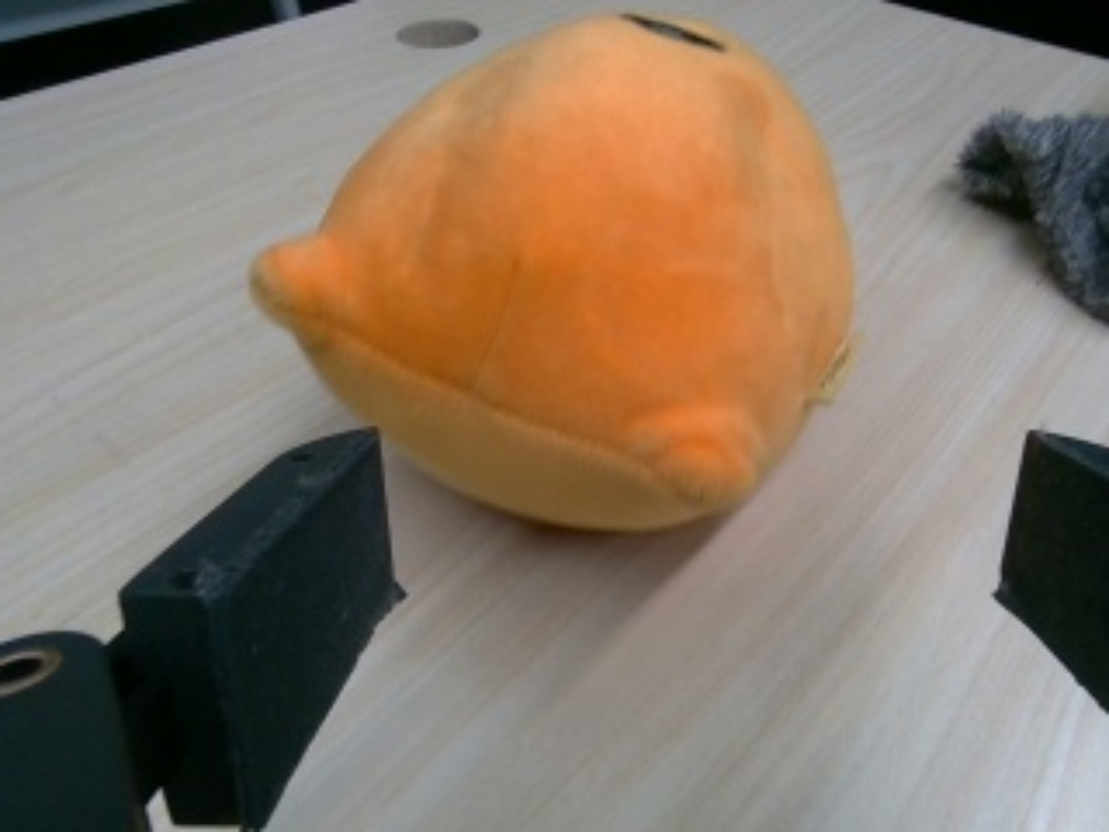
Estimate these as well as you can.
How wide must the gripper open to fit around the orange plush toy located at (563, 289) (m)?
Maybe 0.120 metres.
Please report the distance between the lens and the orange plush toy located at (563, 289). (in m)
0.135 metres, roughly.
